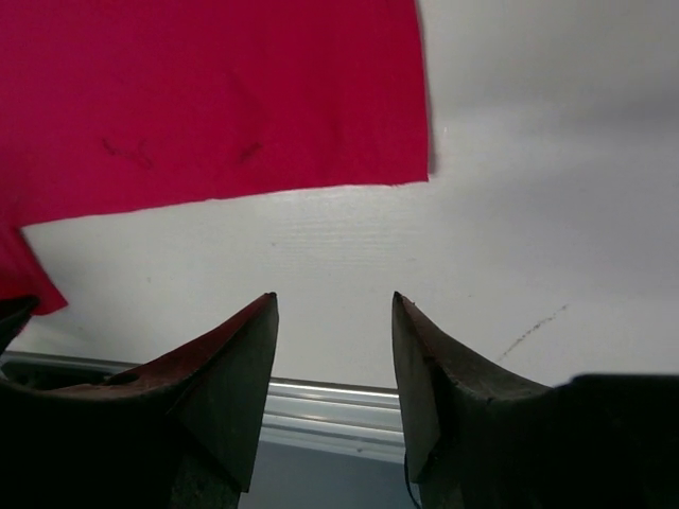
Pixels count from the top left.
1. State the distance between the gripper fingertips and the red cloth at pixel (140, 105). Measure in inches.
8.5 in from the fingertips.
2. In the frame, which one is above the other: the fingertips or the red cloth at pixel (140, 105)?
In the frame, the red cloth at pixel (140, 105) is above the fingertips.
